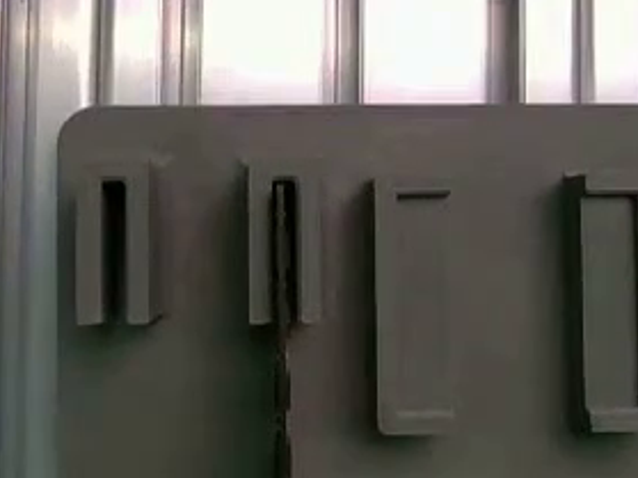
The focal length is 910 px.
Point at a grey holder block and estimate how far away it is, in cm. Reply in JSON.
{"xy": [611, 211], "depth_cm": 20.5}
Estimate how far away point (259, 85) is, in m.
0.220
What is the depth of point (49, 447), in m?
0.215
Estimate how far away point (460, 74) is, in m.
0.222
